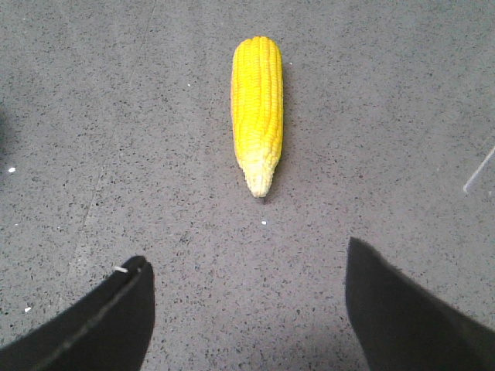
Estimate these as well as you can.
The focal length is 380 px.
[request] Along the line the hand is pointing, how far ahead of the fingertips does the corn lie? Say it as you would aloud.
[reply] Twenty-five centimetres
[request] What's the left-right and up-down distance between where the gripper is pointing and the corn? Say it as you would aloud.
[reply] Right by one centimetre, up by two centimetres
